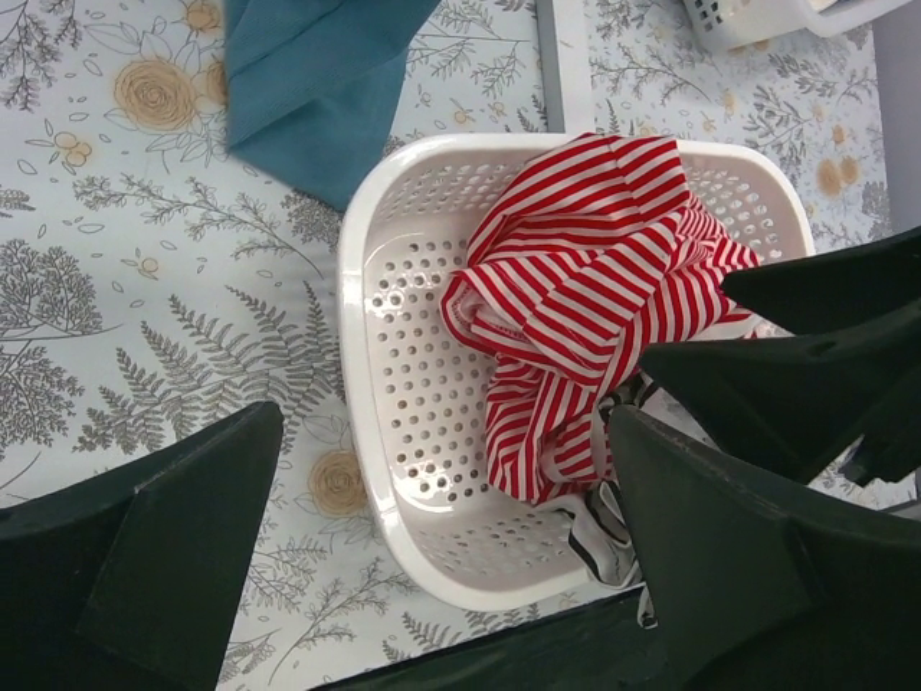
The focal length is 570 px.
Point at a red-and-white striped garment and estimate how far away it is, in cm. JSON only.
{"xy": [599, 259], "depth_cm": 28.3}
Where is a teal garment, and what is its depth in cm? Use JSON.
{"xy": [314, 65], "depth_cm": 29.9}
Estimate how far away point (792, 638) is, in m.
0.072
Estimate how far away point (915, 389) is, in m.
0.167
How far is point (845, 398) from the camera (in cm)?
18.5
